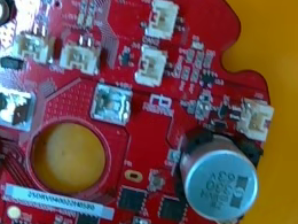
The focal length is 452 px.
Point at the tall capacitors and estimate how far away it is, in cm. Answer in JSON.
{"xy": [222, 181], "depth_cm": 9.4}
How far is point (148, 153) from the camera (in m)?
0.111
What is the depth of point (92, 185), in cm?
11.4
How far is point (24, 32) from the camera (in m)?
0.103
